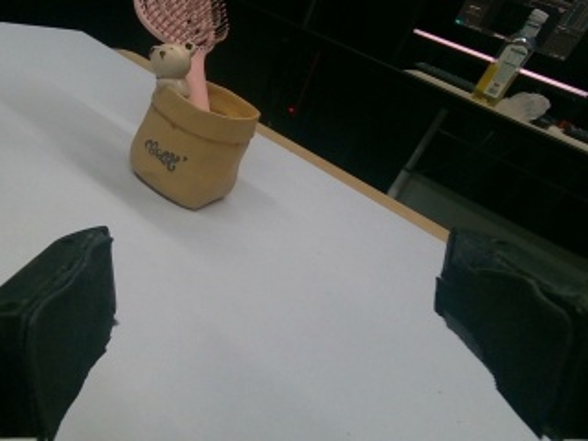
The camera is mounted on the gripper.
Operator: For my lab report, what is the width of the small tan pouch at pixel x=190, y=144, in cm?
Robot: 7.6 centimeters wide.
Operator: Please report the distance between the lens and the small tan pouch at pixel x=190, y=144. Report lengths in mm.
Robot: Approximately 274 millimeters.
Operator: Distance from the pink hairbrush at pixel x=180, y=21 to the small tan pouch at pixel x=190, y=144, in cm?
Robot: Approximately 10.2 centimeters.
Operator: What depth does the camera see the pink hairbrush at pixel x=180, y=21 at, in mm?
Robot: About 300 millimeters.
